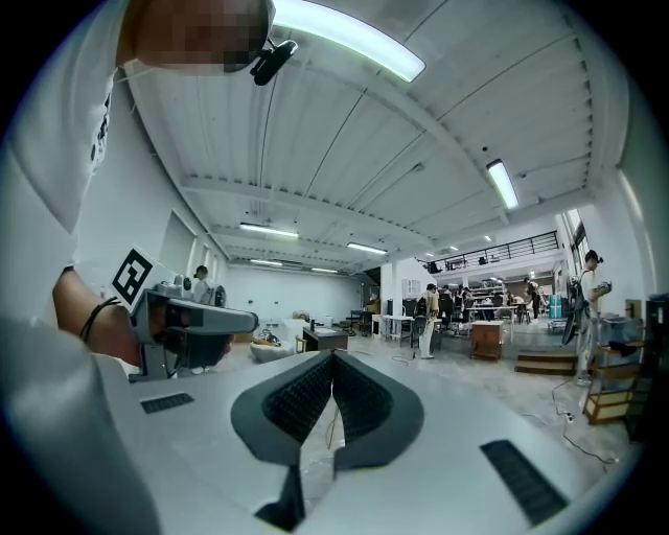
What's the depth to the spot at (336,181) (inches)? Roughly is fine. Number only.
83
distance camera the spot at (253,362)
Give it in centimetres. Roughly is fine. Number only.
243
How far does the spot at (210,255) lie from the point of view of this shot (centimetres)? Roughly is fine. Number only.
399
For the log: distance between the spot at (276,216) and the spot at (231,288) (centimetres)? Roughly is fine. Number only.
354
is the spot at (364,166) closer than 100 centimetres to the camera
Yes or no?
No.
